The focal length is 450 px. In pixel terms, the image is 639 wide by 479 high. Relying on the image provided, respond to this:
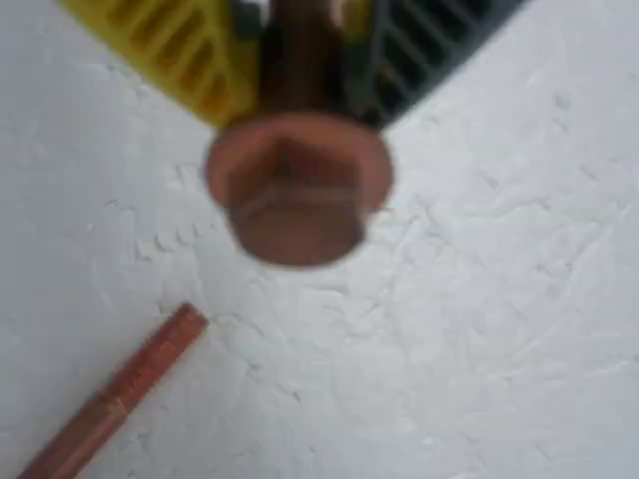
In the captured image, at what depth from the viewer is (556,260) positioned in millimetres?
217

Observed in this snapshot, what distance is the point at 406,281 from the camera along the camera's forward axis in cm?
23.1

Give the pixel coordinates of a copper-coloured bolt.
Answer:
(298,191)

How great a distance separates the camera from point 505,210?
0.732 feet

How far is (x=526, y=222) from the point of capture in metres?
0.221

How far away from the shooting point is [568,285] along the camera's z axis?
0.215 metres
